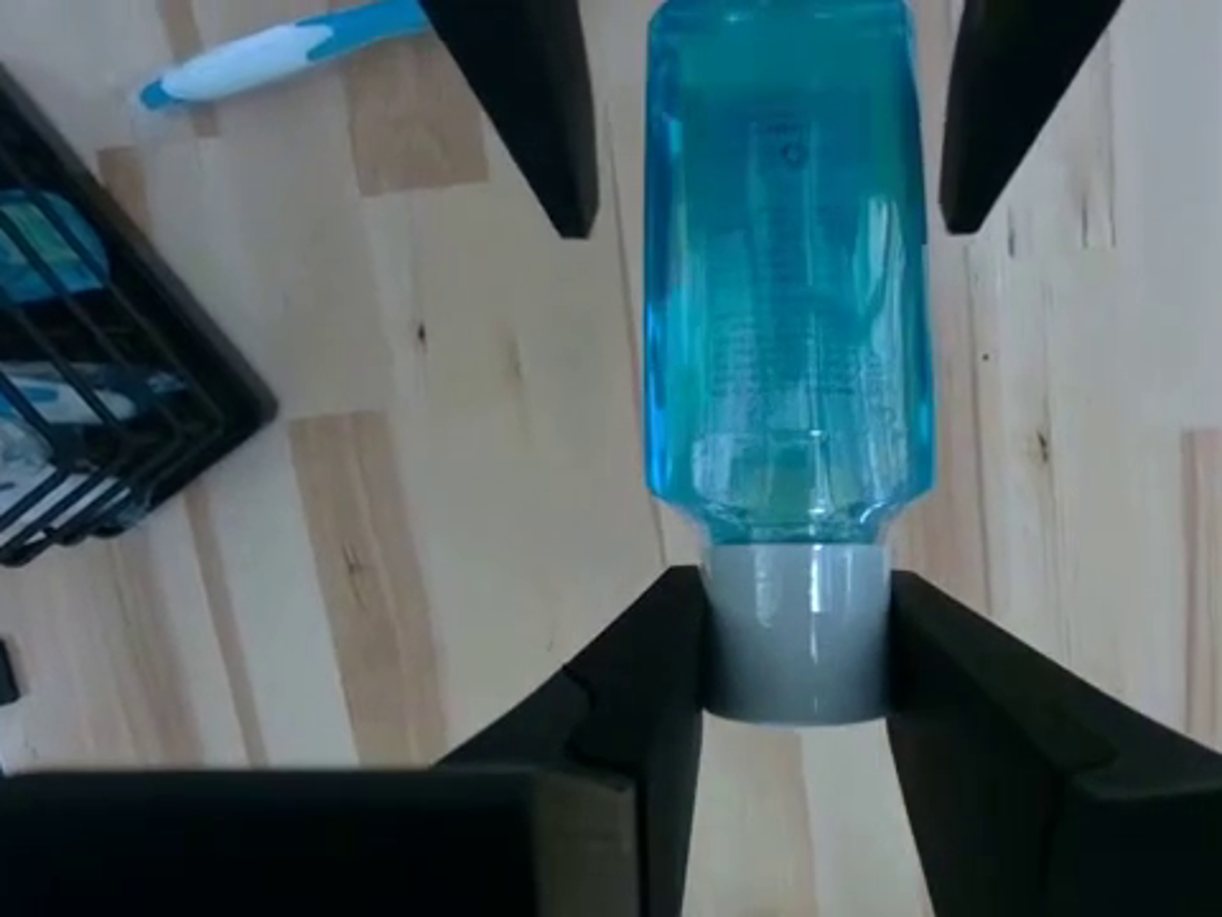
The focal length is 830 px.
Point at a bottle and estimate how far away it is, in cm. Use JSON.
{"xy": [790, 347], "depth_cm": 9.4}
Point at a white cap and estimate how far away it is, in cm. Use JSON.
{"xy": [800, 594], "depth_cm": 9.0}
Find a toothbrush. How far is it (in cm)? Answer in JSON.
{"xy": [281, 52], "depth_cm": 27.0}
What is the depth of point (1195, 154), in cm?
29.1
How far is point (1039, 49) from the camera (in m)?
0.088
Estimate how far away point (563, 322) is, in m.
0.299
